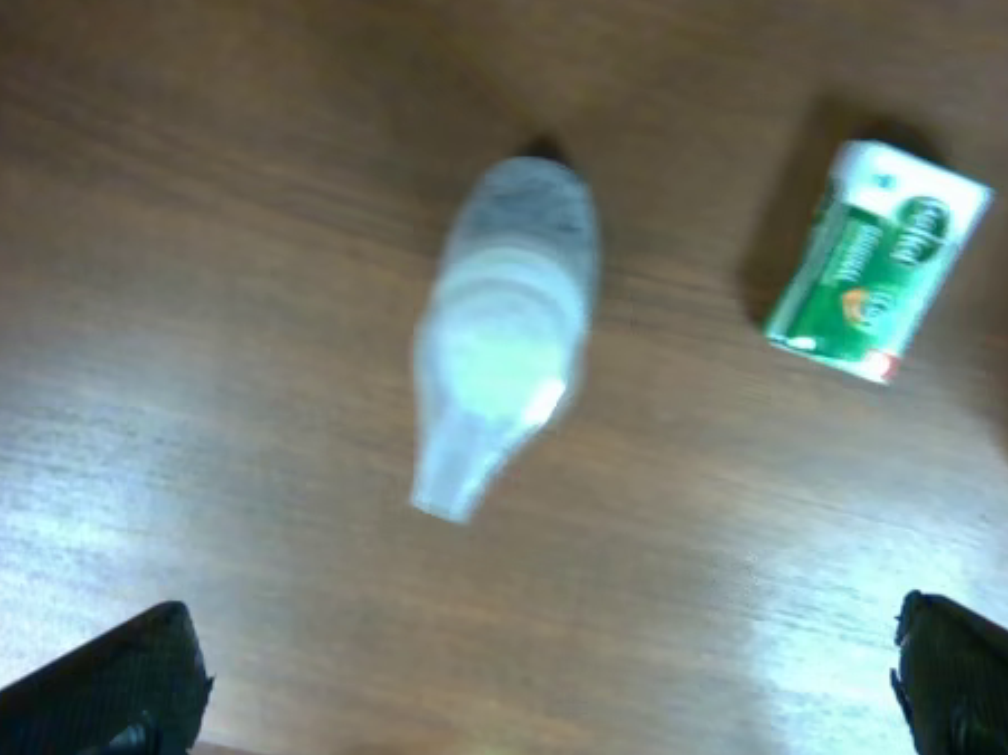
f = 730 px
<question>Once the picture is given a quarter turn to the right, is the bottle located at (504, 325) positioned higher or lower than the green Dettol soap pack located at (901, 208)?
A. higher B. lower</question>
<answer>A</answer>
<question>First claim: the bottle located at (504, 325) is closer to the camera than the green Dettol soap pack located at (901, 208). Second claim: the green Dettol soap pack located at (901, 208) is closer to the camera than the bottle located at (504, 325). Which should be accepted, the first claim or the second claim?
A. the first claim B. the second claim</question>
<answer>A</answer>
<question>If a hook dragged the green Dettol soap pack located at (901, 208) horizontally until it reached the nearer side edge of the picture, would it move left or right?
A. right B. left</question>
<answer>A</answer>
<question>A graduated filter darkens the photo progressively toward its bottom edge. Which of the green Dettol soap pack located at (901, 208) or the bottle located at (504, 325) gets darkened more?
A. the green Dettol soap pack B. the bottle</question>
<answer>B</answer>
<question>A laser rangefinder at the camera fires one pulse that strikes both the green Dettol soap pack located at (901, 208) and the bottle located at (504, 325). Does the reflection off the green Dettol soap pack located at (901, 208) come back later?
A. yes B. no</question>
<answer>A</answer>
